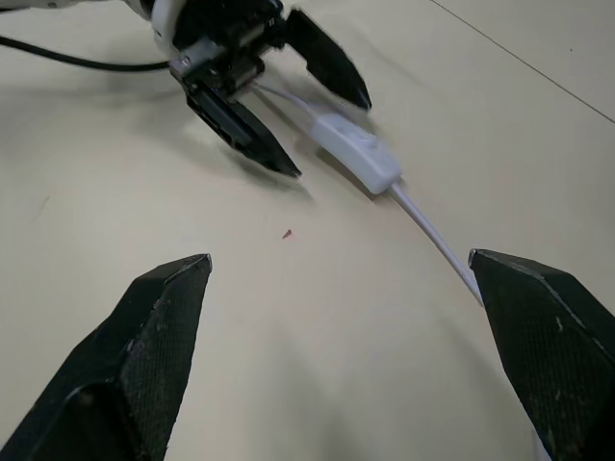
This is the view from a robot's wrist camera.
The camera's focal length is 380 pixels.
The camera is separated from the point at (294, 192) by 0.243 m.
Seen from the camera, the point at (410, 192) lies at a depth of 0.235 m.
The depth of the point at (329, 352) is 0.183 m.
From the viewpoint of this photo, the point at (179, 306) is 0.079 m away.
